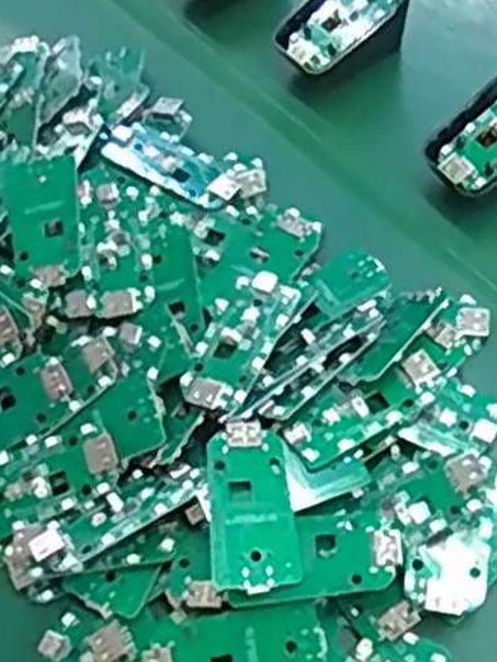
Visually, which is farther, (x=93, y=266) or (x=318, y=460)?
(x=93, y=266)

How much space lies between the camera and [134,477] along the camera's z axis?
1.213ft

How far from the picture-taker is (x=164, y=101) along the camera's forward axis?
0.463 meters

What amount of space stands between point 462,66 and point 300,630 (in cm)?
32.0

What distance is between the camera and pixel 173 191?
42.6 centimetres

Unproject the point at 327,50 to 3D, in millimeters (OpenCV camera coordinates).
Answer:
(41, -145, 479)

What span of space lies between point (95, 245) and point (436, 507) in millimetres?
183

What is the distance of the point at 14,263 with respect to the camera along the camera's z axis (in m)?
0.405

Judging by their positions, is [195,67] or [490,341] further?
[195,67]

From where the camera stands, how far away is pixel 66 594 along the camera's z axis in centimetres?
35.3

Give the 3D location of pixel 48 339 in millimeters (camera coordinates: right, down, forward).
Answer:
(-87, 4, 410)

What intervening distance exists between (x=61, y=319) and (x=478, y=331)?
17.8 cm

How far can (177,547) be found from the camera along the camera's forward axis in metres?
0.348

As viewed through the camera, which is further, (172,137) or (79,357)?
(172,137)

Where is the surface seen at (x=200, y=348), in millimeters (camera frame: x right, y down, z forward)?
(-20, 7, 379)

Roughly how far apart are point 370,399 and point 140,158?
162 mm

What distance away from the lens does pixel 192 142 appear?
1.482 ft

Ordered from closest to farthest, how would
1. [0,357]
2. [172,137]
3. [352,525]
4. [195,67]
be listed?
[352,525] → [0,357] → [172,137] → [195,67]

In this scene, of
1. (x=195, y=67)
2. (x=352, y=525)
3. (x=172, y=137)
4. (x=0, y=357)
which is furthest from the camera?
(x=195, y=67)

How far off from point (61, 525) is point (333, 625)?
11.1 cm

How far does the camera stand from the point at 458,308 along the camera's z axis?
391 mm

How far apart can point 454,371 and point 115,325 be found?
142 millimetres

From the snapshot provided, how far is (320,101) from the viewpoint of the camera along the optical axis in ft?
1.624
